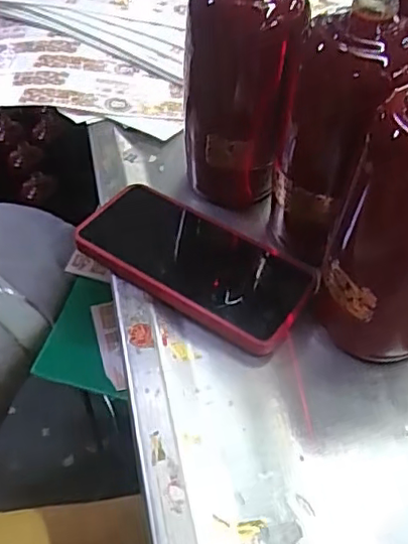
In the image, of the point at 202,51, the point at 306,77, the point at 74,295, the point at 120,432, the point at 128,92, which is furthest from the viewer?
the point at 120,432

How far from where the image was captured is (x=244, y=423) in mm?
370

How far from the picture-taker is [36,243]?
2.645ft

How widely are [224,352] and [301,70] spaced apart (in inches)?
7.42

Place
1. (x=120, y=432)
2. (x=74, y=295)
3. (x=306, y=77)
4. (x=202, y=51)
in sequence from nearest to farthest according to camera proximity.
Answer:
(x=306, y=77), (x=202, y=51), (x=74, y=295), (x=120, y=432)

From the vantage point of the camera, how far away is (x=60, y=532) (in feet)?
1.496

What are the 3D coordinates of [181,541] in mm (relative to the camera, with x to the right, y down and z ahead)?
(-12, 140, 320)

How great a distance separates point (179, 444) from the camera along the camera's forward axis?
1.169 ft

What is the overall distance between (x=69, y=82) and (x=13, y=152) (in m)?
0.678

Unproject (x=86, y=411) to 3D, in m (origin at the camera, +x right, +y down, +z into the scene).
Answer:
(-0.222, 0.262, 1.142)

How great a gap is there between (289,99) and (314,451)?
8.98 inches

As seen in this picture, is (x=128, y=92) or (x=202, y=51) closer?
(x=202, y=51)

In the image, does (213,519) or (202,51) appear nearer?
(213,519)

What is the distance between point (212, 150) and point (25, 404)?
84.0 cm

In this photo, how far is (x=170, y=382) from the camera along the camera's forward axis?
0.385 m

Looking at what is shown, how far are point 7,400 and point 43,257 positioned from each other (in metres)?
0.195

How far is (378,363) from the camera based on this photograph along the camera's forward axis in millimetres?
408

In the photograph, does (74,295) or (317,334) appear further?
(74,295)

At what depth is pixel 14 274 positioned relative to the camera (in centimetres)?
76.6

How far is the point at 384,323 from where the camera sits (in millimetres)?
393

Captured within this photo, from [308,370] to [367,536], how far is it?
106 millimetres

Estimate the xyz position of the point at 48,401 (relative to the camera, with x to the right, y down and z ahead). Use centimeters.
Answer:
(-29.4, 24.5, 114.9)

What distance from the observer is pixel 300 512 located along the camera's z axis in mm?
337
